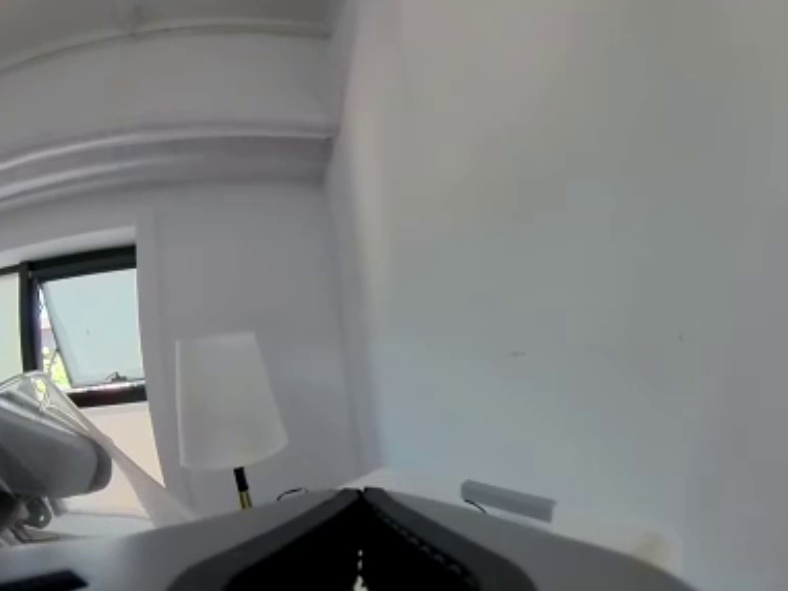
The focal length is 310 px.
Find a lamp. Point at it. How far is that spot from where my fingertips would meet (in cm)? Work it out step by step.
Where the fingertips would meet: at (349, 485), depth ~ 10.7 cm
Lamp: at (228, 410), depth ~ 38.2 cm
Ahead = object depth - fingertip depth = 38.2 - 10.7 = 27.5 cm
Right of the fingertips ~ -17.6 cm
Down from the fingertips ~ 4.0 cm
Straight-line distance = sqrt(ahead**2 + right**2 + down**2) = sqrt(27.5**2 + (-17.6)**2 + 4.0**2) = 32.9 cm
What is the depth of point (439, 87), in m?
0.546
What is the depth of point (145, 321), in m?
1.396
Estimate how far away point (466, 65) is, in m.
0.453
